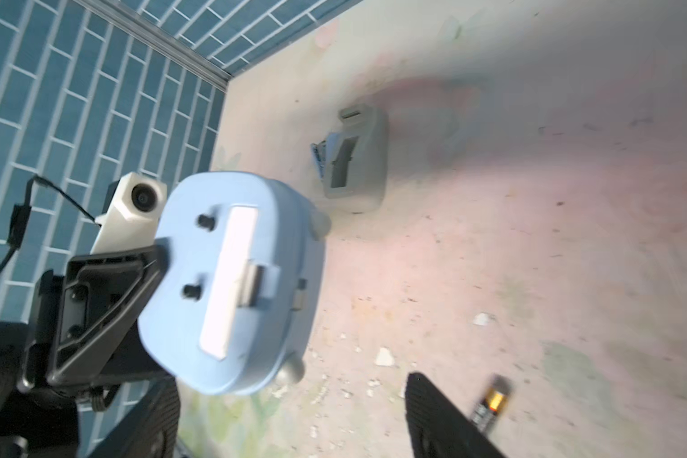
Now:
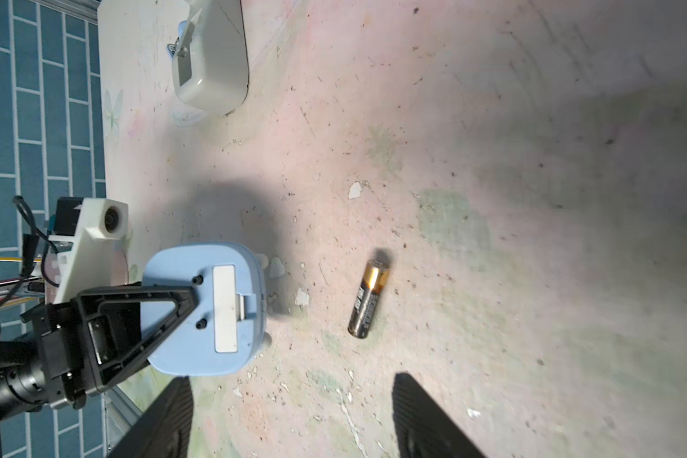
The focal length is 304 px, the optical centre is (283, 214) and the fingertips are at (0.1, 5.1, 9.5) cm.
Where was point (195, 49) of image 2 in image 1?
[353, 166]
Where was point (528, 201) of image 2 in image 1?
[653, 383]
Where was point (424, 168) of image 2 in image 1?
[554, 324]
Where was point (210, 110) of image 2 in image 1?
[340, 205]
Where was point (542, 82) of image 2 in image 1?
[673, 297]
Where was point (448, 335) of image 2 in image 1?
out of view
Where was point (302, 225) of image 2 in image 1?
[420, 330]
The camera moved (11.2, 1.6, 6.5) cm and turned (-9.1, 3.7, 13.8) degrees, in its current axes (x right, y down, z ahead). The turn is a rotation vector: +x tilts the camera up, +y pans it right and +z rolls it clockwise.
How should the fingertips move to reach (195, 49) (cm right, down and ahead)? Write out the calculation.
Same point in image 1: (353, 166)
Lens distortion: small
Corrected for the turn = (353, 166) rotated by (9.1, -3.7, -13.8) degrees = (316, 102)
Shift in x = 316 - 195 = 121 px
Pixels from centre = 316 - 283 = 33 px
Depth = (focal length · move right - pixels from centre · move ahead) / shift = (304 · 11.2 - 33 · 6.5) / 121 = (3404.8 - 214.5) / 121 = 3190.3 / 121 = 26.4 cm
Right of the camera ≈ -7.6 cm
Down from the camera ≈ -13.4 cm
From the fingertips = (right, down, depth) - fingertips = (-7.6, -13.4, 26.4) - (0.1, 5.1, 9.5) = (-7.7, -18.5, 16.9) cm
Between the fingers? no
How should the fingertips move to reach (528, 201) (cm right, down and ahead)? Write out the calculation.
Same point in image 1: (653, 383)
Lens distortion: small
Corrected for the turn = (653, 383) rotated by (9.1, -3.7, -13.8) degrees = (613, 238)
Shift in x = 613 - 528 = 85 px
Pixels from centre = 613 - 283 = 330 px
Depth = (focal length · move right - pixels from centre · move ahead) / shift = (304 · 11.2 - 330 · 6.5) / 85 = (3404.8 - 2145) / 85 = 1259.8 / 85 = 14.8 cm
Right of the camera = (x - centre x) · depth / focal length = (528 - 283) · 14.8 / 304 = 11.9 cm
Down from the camera = (y - centre y) · depth / focal length = (201 - 214) · 14.8 / 304 = -0.6 cm
From the fingertips = (right, down, depth) - fingertips = (11.9, -0.6, 14.8) - (0.1, 5.1, 9.5) = (11.8, -5.7, 5.3) cm
Between the fingers? no
